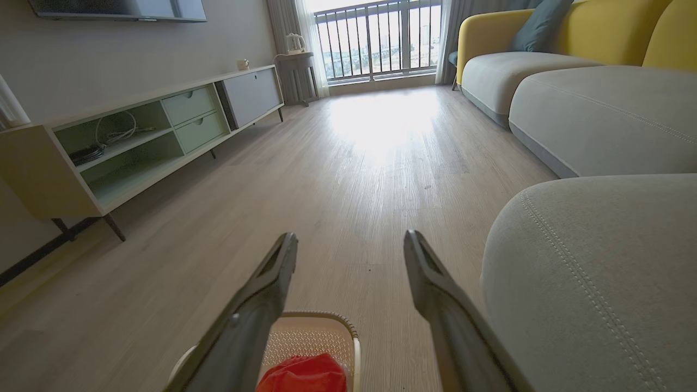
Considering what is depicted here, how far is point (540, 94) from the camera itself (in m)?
1.090

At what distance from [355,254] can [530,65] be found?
1383 mm

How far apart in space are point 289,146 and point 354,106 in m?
1.061

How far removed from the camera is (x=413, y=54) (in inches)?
128.62

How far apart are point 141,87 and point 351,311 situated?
1.673 metres

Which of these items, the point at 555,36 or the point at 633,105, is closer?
the point at 633,105

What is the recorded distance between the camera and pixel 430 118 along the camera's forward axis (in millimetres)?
1993

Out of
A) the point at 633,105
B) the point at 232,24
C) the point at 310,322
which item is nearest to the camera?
the point at 310,322

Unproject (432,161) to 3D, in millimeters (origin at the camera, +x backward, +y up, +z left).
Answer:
(-1361, 168, -430)

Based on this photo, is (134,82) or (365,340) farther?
(134,82)

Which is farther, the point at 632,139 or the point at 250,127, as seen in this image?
the point at 250,127

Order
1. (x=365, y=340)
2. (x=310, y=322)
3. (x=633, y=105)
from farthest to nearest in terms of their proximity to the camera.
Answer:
1. (x=633, y=105)
2. (x=365, y=340)
3. (x=310, y=322)

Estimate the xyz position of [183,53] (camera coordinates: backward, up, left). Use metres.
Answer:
(-1.756, 0.939, 1.093)

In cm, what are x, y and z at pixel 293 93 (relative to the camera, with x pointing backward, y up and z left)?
(-315.6, 119.2, 64.0)

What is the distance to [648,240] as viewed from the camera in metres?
0.272

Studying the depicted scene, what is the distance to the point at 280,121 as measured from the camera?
2.582m

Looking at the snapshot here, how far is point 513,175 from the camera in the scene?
1.126 m

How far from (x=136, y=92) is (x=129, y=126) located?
300 mm

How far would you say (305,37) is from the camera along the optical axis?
2.942 m

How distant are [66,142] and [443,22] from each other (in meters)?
3.314

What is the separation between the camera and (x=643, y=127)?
62.5 centimetres

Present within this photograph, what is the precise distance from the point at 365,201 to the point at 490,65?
1334 millimetres

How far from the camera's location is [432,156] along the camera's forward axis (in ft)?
4.621
